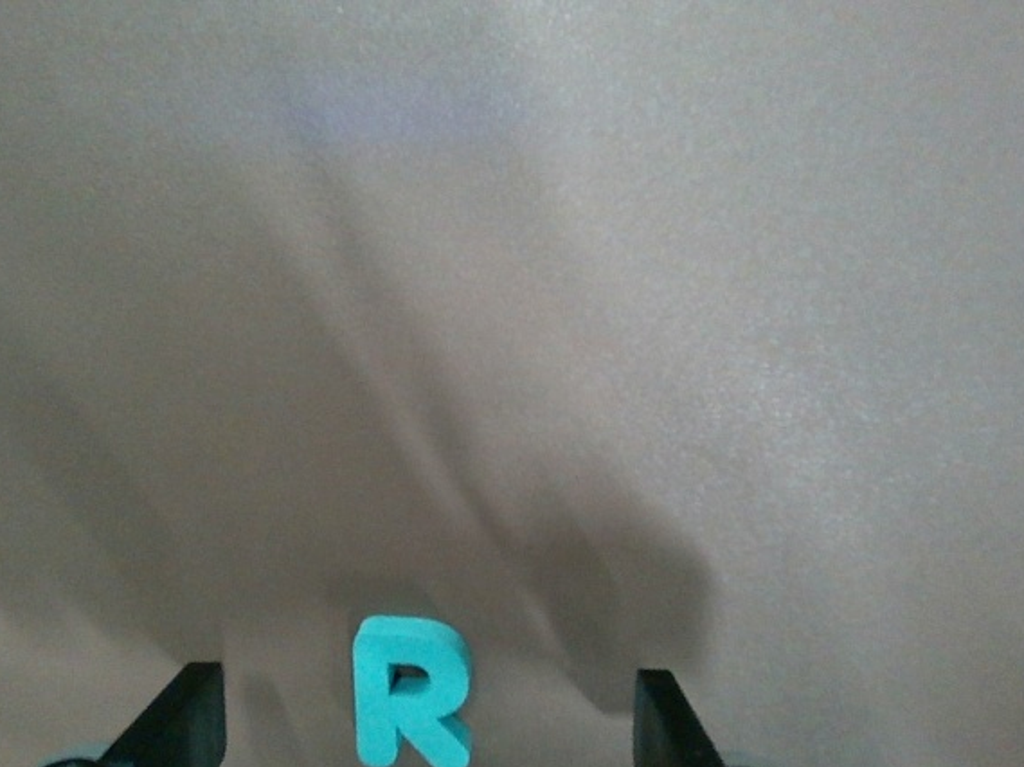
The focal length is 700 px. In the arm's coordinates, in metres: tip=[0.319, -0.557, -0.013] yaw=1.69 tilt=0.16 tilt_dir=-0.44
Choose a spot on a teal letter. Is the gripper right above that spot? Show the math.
Teal letter: pixel (400, 706)
Going straight down, the gripper lands at: (431, 703)
Gap right in the picture: about -0.004 m
Gap up in the picture: about 0.010 m
Picture right, in the arm's axes = (cos(yaw), sin(yaw)) = (cos(1.69), sin(1.69)) = (-0.119, 0.993)
Picture up, in the arm's axes = (-sin(yaw), cos(yaw)) = (-0.993, -0.119)
Move = gap right * picture right + gap up * picture up = -0.004 * (-0.119, 0.993) + 0.010 * (-0.993, -0.119) = (-0.009, -0.005) m
Goal = tip + move = (0.319, -0.557) + (-0.009, -0.005) = (0.310, -0.562) m
Distance to move = sqrt((-0.009)^2 + (-0.005)^2) = 0.010 m
Lined up (within 0.02 m)? 0.010 < 0.02, so yes
